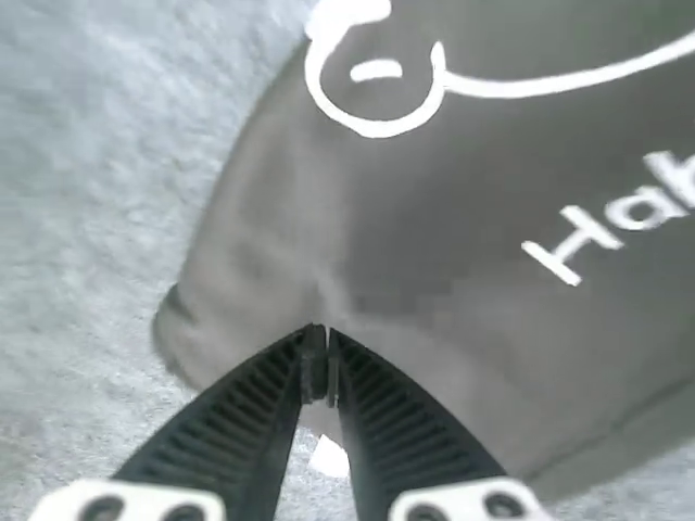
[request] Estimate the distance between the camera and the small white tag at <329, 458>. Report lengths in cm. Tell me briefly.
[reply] Approximately 21.3 centimetres.
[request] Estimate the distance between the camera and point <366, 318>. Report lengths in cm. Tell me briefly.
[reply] Approximately 15.4 centimetres.
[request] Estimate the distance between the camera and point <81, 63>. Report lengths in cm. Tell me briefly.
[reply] Approximately 12.0 centimetres.
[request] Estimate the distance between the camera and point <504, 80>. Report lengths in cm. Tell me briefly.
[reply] Approximately 11.4 centimetres.
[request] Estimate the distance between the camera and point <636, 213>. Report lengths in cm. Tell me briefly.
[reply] Approximately 13.3 centimetres.
